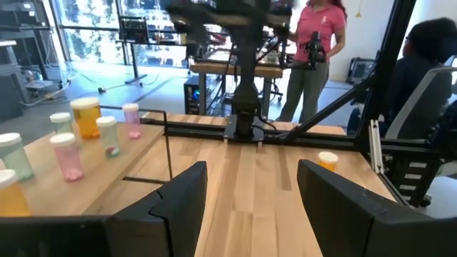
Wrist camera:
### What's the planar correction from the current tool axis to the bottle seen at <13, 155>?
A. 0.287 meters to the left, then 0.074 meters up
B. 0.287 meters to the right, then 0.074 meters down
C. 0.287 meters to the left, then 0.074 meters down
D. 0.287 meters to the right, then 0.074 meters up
C. 0.287 meters to the left, then 0.074 meters down

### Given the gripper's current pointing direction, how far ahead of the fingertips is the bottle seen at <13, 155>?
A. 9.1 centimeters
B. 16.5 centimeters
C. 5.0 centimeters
B. 16.5 centimeters

